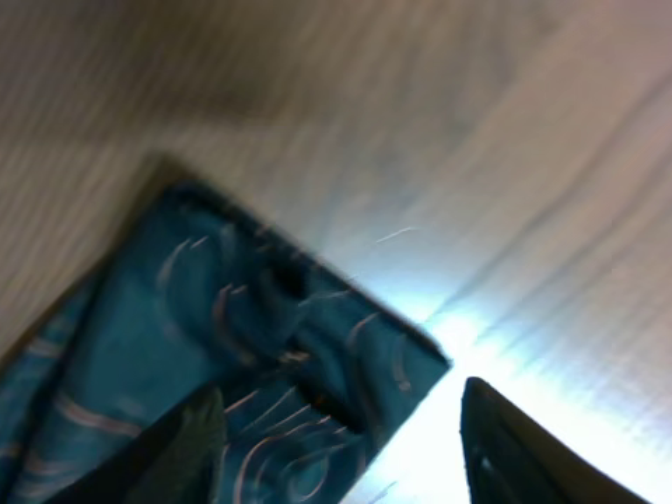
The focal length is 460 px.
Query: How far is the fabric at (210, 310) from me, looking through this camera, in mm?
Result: 183 millimetres
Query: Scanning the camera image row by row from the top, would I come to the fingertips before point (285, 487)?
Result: yes
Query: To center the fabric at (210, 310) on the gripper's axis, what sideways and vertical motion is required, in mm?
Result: left 52 millimetres, down 27 millimetres
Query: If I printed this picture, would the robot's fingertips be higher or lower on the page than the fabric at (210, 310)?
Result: lower
